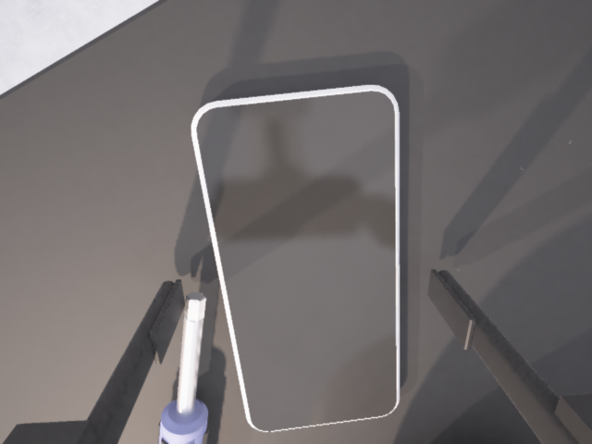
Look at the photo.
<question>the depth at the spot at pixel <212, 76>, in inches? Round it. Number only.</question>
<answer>5</answer>
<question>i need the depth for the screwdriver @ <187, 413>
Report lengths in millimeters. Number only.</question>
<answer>166</answer>
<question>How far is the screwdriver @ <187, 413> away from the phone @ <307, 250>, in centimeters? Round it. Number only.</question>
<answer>10</answer>
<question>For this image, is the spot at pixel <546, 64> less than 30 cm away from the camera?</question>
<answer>Yes</answer>
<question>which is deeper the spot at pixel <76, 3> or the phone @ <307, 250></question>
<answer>spot at pixel <76, 3></answer>
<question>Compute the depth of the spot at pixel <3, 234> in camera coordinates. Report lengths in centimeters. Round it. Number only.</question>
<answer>15</answer>
